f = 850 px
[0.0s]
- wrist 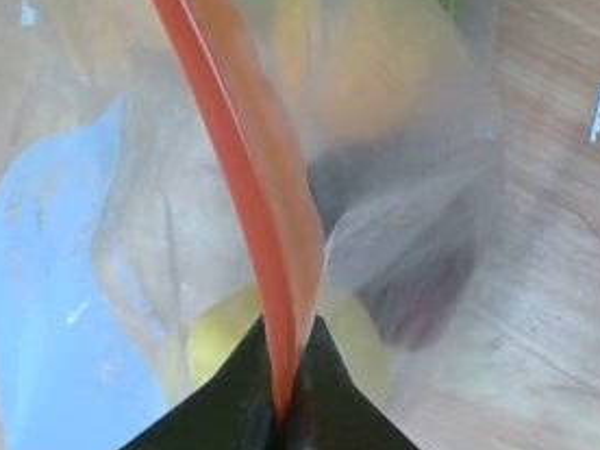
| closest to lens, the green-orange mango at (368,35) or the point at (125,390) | The green-orange mango at (368,35). |
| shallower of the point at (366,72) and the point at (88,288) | The point at (366,72). |
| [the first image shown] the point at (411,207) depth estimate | 34.8 centimeters. |
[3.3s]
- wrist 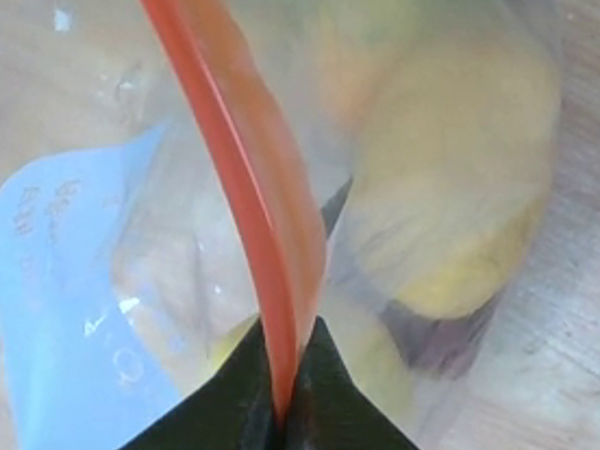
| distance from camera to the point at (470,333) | 35.5 centimeters. |
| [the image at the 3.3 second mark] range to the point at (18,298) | 39.7 centimeters. |
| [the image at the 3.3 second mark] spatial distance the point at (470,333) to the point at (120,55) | 19.6 centimeters. |
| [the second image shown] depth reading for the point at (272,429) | 9.6 centimeters. |
